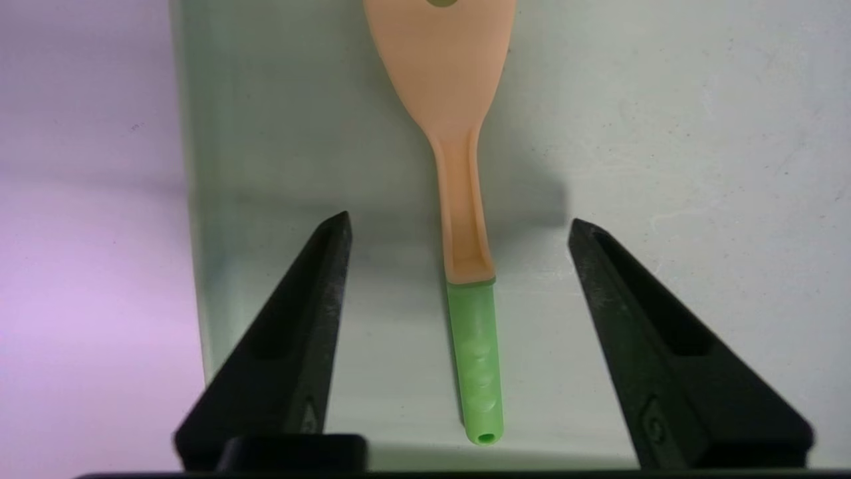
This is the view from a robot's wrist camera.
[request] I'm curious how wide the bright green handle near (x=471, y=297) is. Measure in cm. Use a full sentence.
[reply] The true width of the bright green handle near (x=471, y=297) is 1.4 cm.
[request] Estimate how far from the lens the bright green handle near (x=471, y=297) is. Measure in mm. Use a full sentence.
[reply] The bright green handle near (x=471, y=297) sits 131 mm from the camera.
